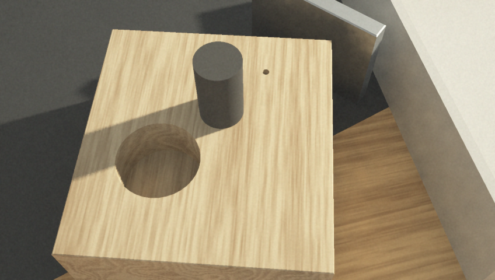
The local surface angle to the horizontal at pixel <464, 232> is 90 degrees.
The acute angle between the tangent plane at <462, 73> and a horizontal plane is 0 degrees.
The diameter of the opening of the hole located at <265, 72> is 0.4 cm.
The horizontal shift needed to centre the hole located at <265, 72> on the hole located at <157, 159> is 8.3 cm.
